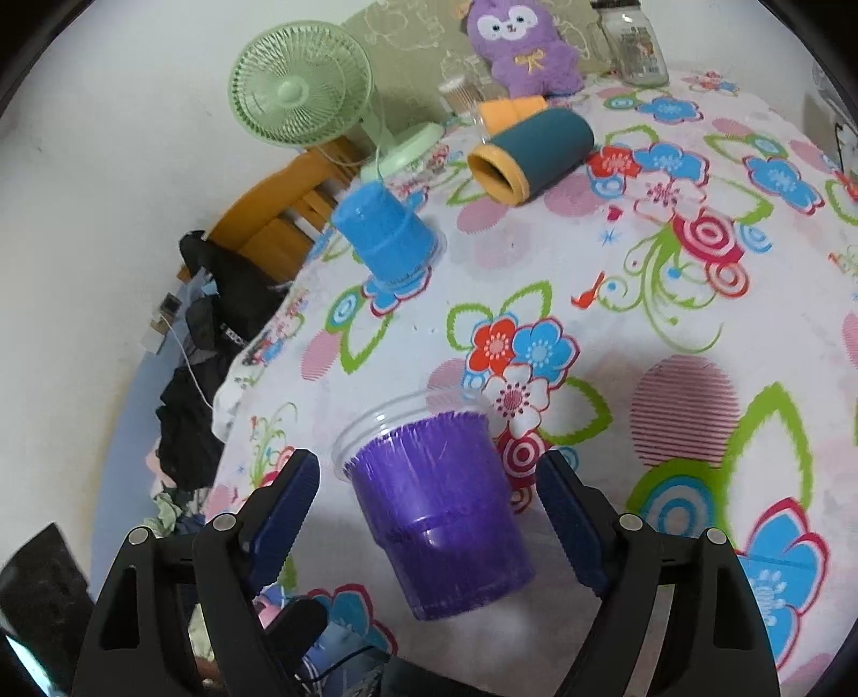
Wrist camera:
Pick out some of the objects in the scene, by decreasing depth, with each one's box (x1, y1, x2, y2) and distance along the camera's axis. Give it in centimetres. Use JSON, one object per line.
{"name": "black bag", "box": [179, 231, 283, 342], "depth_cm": 86.0}
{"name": "wooden chair", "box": [207, 139, 357, 282], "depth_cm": 77.9}
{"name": "orange cup", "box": [478, 95, 548, 136], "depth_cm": 25.2}
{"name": "blue cup", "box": [331, 182, 438, 289], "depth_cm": 24.4}
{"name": "blue cup", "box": [468, 108, 595, 205], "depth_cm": 21.0}
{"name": "purple plastic cup", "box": [333, 388, 534, 620], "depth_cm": 10.9}

